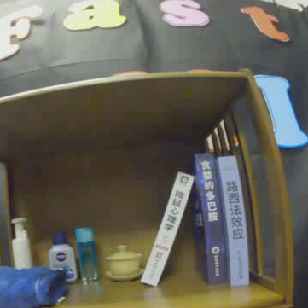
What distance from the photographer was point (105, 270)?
61.1 cm

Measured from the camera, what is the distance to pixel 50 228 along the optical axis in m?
0.649

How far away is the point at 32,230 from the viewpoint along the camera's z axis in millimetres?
643

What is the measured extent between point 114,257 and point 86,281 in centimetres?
9.4

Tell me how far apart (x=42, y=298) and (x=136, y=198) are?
1.272 ft

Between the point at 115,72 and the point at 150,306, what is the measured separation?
77.3cm

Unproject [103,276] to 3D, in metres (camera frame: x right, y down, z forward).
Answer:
(-0.115, 0.325, 0.583)

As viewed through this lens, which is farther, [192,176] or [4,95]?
[4,95]

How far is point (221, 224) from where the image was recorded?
18.48 inches

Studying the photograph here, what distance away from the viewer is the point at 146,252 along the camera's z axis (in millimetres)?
643

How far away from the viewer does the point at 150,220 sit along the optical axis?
0.675 meters

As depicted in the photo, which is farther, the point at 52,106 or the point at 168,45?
the point at 168,45

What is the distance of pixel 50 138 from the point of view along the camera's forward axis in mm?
560

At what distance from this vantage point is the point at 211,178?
1.676ft

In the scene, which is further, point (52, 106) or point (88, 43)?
point (88, 43)

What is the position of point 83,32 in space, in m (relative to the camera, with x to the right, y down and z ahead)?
(-0.229, -0.543, 0.936)

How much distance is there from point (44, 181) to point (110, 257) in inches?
11.85
